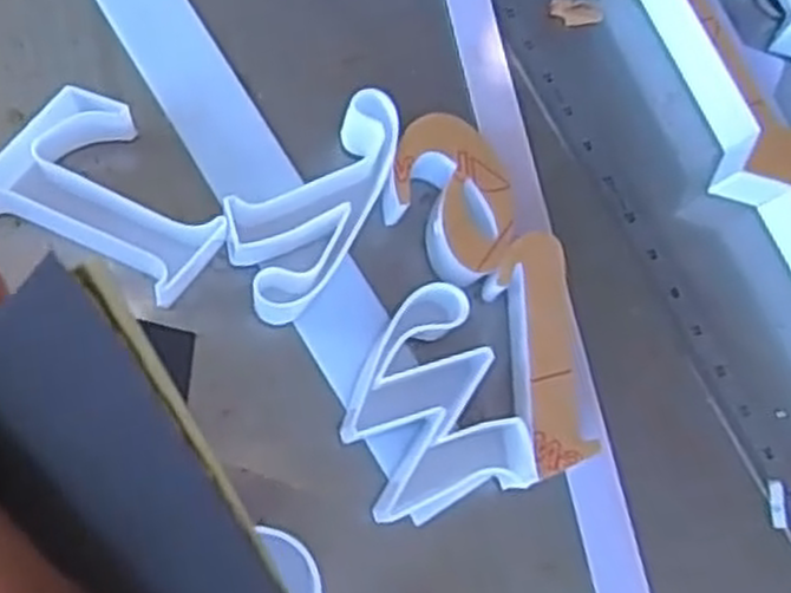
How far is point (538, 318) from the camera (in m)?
0.501
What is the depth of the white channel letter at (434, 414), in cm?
49.9
